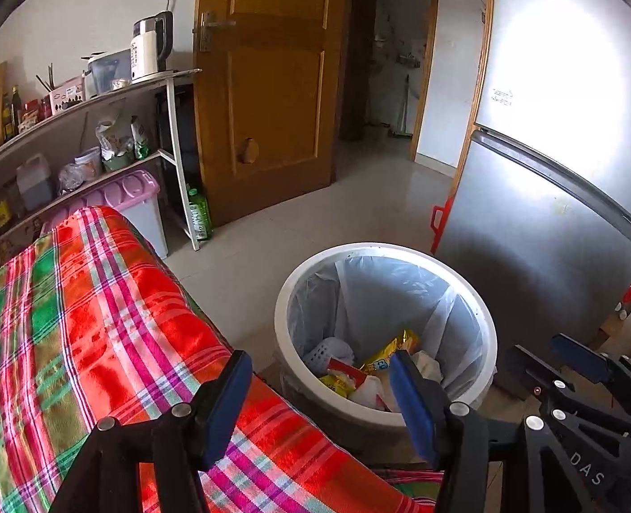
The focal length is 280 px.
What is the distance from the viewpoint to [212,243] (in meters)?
1.153

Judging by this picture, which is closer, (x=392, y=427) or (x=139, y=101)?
(x=392, y=427)

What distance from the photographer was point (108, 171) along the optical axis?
2.921ft

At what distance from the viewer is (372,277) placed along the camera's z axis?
0.376 meters

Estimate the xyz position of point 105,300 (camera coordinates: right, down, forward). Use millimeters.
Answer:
(-197, 36, 200)

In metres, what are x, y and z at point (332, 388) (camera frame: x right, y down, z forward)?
(0.021, 0.157, 0.303)

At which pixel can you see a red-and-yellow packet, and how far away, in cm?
(339, 373), 31.8 cm

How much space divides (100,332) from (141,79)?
849mm

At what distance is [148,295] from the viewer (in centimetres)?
21.4

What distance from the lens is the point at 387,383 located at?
0.325 metres

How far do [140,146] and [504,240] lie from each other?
1322 millimetres

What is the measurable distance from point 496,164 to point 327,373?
20.61 inches

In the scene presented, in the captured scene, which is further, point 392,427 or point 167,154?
point 167,154

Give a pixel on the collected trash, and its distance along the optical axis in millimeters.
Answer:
(371,368), 331 millimeters

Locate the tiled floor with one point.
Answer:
[308, 221]

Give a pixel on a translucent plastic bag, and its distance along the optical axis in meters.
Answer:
[371,292], 0.381 meters

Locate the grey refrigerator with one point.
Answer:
[550, 247]

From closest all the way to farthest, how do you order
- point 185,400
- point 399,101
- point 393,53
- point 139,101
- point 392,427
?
point 185,400, point 392,427, point 139,101, point 393,53, point 399,101

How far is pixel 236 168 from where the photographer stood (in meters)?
1.174

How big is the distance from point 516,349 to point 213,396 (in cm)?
16.0

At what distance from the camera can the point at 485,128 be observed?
458 millimetres

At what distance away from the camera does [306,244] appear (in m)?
1.191
